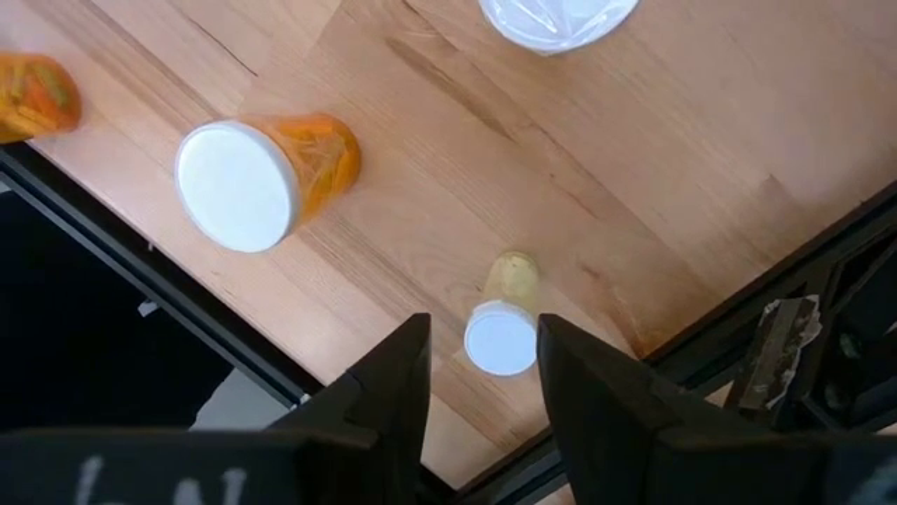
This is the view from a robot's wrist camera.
Input: How far to the left or right of where the gripper is pointing is the small yellow bottle at [501, 337]? Report lengths in millimeters.
Output: right by 8
Input: so is the orange bottle at [259, 177] left of the tool tip or what
True or false?
Output: true
Input: What's the approach-axis offset to the small yellow bottle at [501, 337] from the fingertips? Report lengths in millimeters. Number only.
Output: 38
